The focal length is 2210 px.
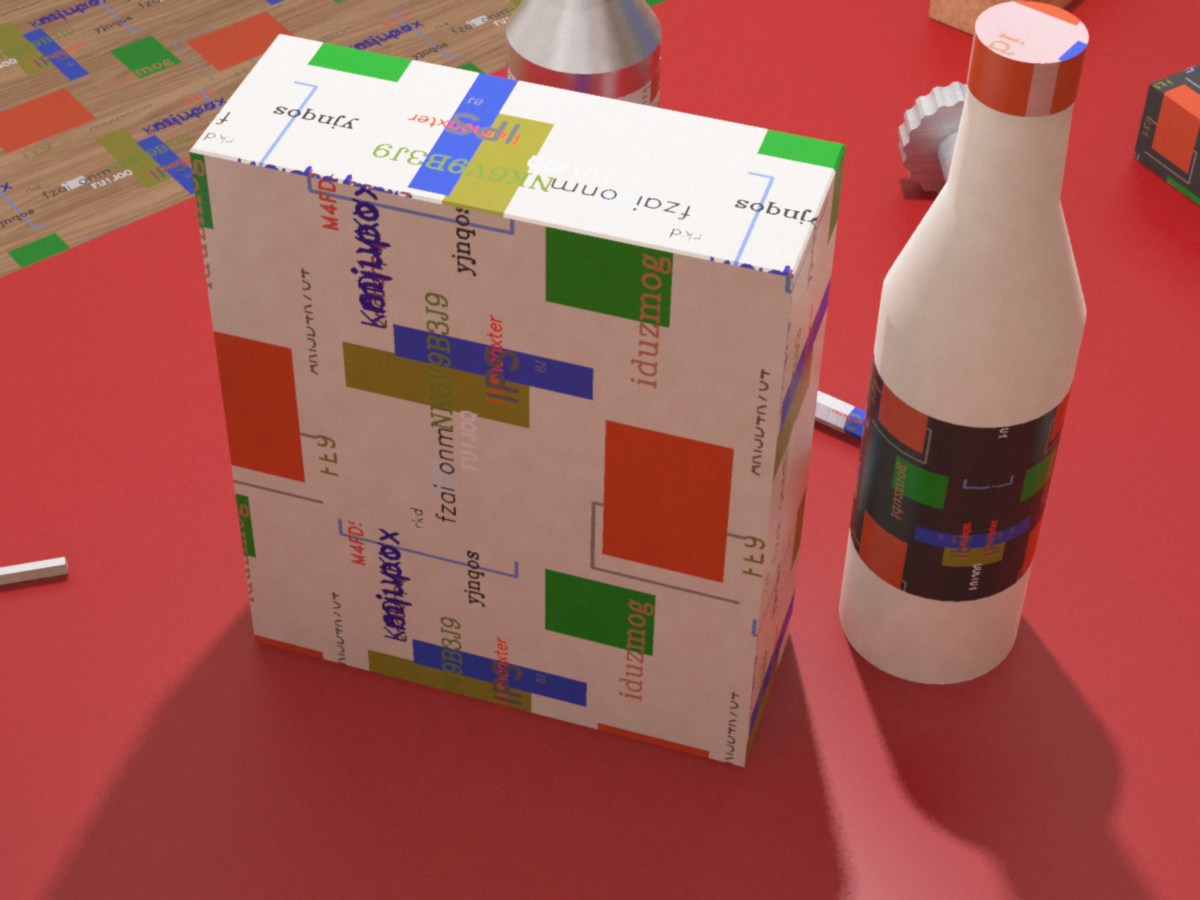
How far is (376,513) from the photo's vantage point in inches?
26.43

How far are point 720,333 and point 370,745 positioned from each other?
0.203 m

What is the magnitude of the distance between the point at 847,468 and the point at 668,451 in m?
0.196

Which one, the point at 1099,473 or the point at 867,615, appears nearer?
the point at 867,615

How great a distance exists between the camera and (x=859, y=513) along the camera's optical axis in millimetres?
703

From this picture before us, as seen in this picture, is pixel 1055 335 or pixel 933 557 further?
pixel 933 557

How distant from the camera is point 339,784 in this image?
69.1 cm

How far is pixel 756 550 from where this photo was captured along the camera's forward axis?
63.2 cm

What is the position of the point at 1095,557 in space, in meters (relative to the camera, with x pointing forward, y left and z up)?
(0.769, -0.172, -0.037)

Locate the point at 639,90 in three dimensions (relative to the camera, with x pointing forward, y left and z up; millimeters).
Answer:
(838, -15, 136)

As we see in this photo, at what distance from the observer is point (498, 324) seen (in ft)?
1.981

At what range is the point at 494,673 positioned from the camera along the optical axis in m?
0.705

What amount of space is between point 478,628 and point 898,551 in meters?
0.134

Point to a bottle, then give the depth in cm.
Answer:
[972, 371], 63.2 cm

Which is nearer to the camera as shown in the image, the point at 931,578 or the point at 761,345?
the point at 761,345

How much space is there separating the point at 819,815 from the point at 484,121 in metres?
0.240

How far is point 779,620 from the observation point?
0.702 metres

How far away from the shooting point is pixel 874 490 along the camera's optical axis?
687mm
